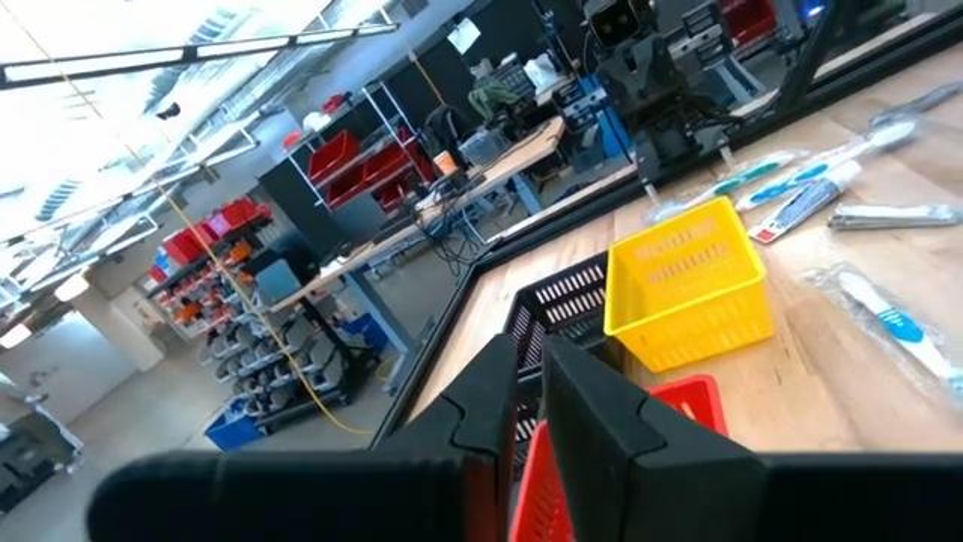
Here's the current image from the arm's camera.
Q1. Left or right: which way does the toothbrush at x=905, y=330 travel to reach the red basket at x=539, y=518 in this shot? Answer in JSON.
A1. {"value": "left"}

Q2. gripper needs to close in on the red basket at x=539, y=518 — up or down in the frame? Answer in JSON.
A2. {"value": "down"}

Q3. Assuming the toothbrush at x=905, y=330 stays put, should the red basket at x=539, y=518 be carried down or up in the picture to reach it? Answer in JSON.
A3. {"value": "up"}

